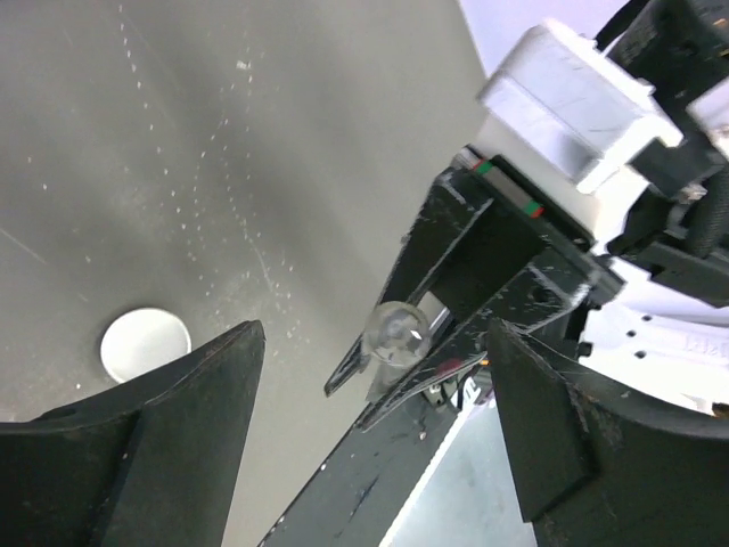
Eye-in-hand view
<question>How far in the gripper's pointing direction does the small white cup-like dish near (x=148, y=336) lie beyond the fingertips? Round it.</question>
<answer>That'd be 3in.</answer>
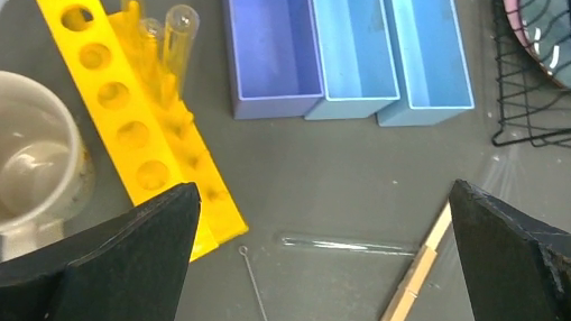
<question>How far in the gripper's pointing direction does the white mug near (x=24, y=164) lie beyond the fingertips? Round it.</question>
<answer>That'd be 5in.</answer>
